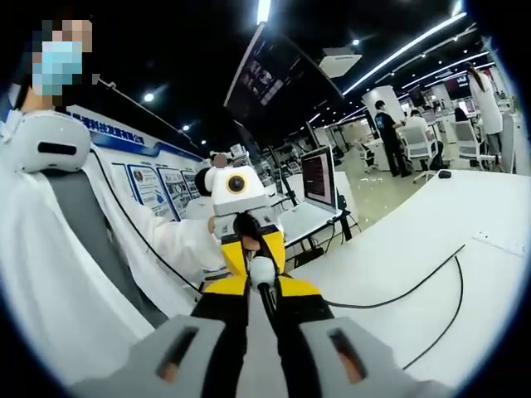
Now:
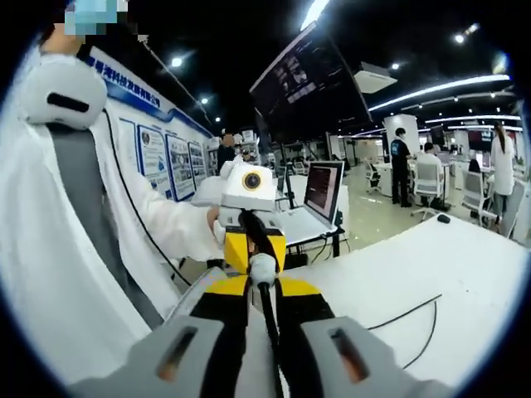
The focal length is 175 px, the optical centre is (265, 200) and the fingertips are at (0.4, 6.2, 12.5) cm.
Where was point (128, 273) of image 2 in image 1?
[143, 294]
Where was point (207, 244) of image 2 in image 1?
[215, 252]
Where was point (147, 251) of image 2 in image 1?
[161, 274]
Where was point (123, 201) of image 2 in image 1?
[127, 230]
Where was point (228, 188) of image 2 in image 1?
[216, 198]
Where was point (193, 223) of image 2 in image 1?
[198, 236]
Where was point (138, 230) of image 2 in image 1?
[149, 255]
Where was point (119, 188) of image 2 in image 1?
[121, 218]
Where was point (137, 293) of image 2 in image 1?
[154, 312]
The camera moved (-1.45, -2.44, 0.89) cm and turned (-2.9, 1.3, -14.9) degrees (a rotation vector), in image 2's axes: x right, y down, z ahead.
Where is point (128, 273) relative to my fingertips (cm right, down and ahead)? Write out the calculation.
Same point in image 1: (143, 294)
Lens distortion: too large to triangulate
Estimated depth ≈ 17.6 cm
Right of the camera ≈ -19.6 cm
Down from the camera ≈ 10.4 cm
Offset = (right, down, depth) − fingertips = (-19.6, 10.4, 17.6) − (0.4, 6.2, 12.5) = (-20.0, 4.2, 5.1) cm
Between the fingers? no
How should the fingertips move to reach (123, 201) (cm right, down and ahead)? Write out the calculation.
Same point in image 1: (127, 230)
Lens distortion: too large to triangulate
Estimated depth ≈ 21.6 cm
Right of the camera ≈ -23.2 cm
Down from the camera ≈ 0.3 cm
Offset = (right, down, depth) − fingertips = (-23.2, 0.3, 21.6) − (0.4, 6.2, 12.5) = (-23.6, -5.9, 9.1) cm
Between the fingers? no
